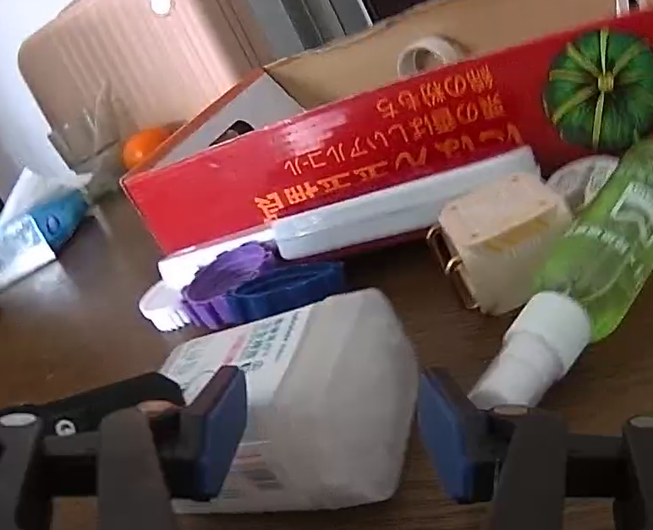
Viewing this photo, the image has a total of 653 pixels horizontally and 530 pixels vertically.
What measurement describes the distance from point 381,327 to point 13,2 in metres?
3.574

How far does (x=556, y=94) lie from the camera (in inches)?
10.24

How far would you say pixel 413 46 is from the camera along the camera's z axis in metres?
0.466

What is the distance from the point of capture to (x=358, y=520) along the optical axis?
170 mm

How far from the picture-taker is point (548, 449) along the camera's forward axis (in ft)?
0.274

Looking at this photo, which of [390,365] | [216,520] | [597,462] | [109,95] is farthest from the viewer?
[109,95]

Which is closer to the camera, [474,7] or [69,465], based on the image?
[69,465]

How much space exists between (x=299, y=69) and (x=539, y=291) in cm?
40.3

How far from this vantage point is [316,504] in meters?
0.152

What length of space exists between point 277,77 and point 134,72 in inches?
10.34

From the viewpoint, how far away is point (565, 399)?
0.568 feet

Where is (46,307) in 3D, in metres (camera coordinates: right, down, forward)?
(-0.228, 0.036, 0.479)

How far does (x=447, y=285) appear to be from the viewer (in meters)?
0.252

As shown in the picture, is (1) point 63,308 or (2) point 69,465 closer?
(2) point 69,465

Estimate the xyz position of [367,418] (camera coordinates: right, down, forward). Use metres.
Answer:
(0.010, 0.037, 0.146)

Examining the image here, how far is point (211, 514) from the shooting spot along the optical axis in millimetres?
194

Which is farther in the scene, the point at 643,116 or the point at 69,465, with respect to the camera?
the point at 643,116

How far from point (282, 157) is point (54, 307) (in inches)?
10.05

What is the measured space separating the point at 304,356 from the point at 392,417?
29 millimetres

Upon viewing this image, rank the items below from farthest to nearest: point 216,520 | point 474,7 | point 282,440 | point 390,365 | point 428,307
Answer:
point 474,7, point 428,307, point 216,520, point 390,365, point 282,440

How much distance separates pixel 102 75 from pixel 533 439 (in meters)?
0.750

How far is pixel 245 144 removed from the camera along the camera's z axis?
328mm

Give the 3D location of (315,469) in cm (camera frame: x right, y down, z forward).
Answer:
(-0.2, 4.6, 13.7)
